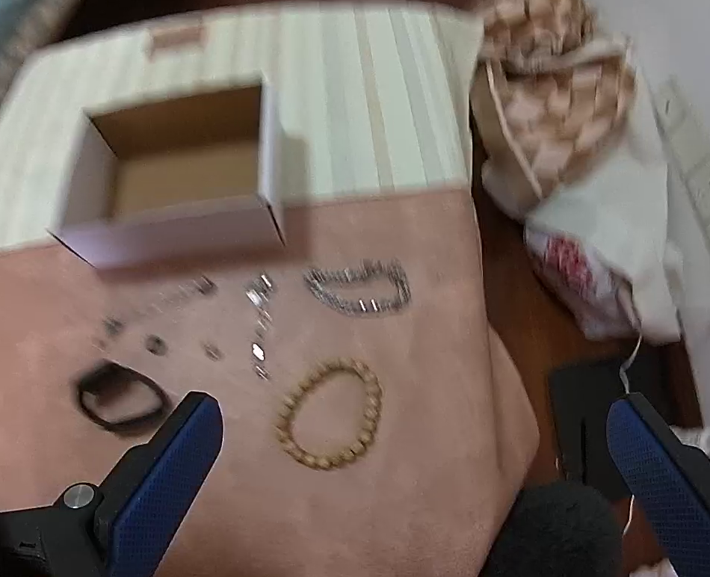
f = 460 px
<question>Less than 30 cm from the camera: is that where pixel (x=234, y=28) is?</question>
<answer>No.</answer>
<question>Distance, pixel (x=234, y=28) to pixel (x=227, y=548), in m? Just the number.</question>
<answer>0.515</answer>
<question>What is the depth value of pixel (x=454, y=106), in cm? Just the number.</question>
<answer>41.4</answer>
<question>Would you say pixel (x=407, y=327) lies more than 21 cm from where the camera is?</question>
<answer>Yes.</answer>
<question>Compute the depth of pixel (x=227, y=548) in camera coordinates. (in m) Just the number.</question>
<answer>0.288</answer>
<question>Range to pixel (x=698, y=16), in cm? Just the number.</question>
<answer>48.6</answer>
